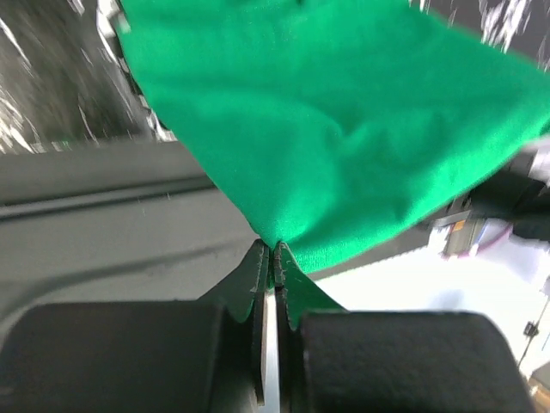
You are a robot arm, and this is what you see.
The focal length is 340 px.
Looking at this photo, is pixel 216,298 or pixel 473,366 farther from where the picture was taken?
pixel 216,298
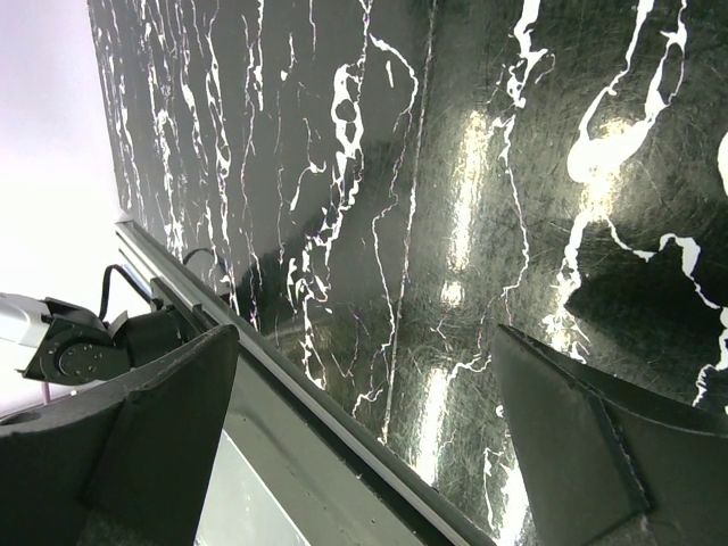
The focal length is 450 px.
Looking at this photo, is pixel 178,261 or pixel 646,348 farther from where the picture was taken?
pixel 178,261
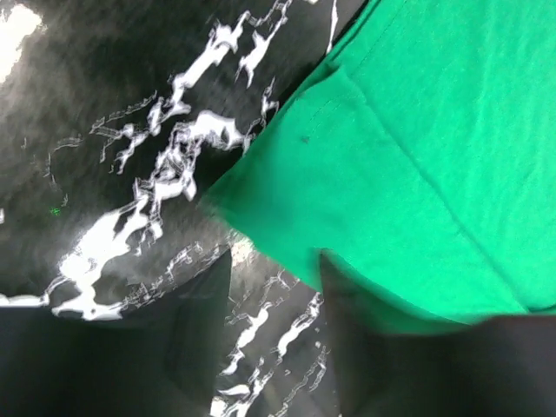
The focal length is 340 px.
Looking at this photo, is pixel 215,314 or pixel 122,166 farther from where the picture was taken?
pixel 122,166
